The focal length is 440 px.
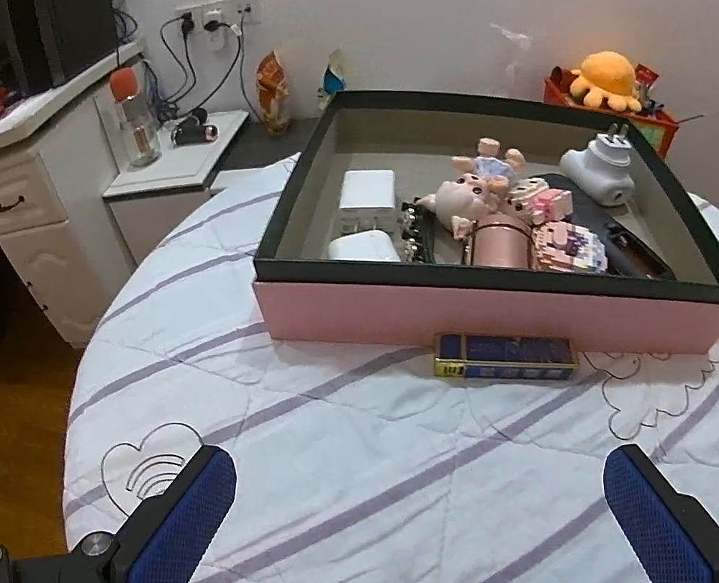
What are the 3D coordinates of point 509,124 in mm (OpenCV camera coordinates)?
(134, -157, 373)

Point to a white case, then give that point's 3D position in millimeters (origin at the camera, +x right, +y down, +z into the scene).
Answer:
[364,246], at (3, -28, 275)

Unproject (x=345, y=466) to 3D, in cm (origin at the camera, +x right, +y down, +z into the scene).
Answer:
(-0.8, 8.3, 19.9)

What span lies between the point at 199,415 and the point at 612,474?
200mm

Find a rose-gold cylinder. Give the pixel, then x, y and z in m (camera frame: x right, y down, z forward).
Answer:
(501, 244), at (0.079, -0.027, 0.240)

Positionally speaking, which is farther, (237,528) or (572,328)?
(572,328)

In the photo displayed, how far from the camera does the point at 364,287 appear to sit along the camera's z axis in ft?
0.73

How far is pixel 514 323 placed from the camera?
0.745 ft

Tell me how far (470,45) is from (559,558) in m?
1.18

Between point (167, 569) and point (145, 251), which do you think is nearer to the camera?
point (167, 569)

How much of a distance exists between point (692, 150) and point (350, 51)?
1.13m

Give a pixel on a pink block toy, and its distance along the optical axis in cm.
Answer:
(568, 247), 26.7 cm

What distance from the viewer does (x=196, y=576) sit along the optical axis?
6.36 inches

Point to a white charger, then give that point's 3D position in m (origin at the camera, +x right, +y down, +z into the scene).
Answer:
(366, 192), at (0.004, -0.071, 0.313)

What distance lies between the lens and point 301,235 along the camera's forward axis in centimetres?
30.2

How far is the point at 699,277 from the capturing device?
9.22 inches

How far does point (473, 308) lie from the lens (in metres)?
0.22

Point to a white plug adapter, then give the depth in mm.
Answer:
(604, 172), 313 mm

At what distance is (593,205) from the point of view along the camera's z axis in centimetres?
31.1

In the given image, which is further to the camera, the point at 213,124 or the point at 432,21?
the point at 213,124

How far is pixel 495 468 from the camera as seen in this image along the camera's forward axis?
19.3 cm

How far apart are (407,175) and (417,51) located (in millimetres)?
874
